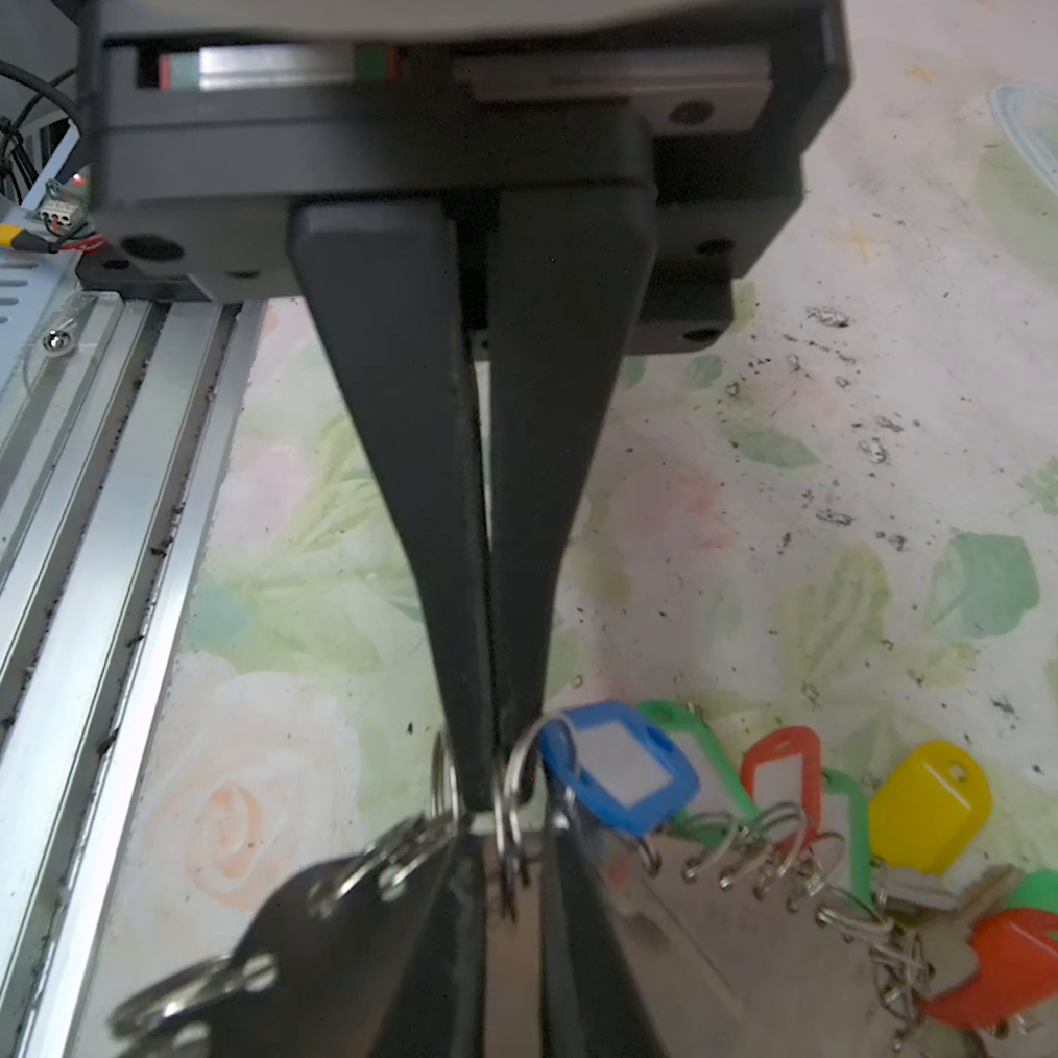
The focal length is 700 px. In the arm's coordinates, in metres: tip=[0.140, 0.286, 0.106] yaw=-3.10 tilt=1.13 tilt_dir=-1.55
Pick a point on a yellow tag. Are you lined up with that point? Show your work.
Yellow tag: pixel (931, 803)
Going straight down, the gripper lands at: (503, 869)
Offset right in the picture ~ 0.115 m
Offset up in the picture ~ 0.029 m
Picture right, in the arm's axes = (cos(yaw), sin(yaw)) = (cos(-3.10), sin(-3.10)) = (-0.999, -0.042)
Picture up, in the arm's axes = (-sin(yaw), cos(yaw)) = (0.042, -0.999)
Move = offset right * picture right + offset up * picture up = 0.115 * (-0.999, -0.042) + 0.029 * (0.042, -0.999) = (-0.114, -0.034) m
New position = tip + move = (0.140, 0.286) + (-0.114, -0.034) = (0.026, 0.252) m
Distance to move = sqrt((-0.114)**2 + (-0.034)**2) = 0.119 m
Lined up (within 0.02 m)? 0.119 >= 0.02, so no
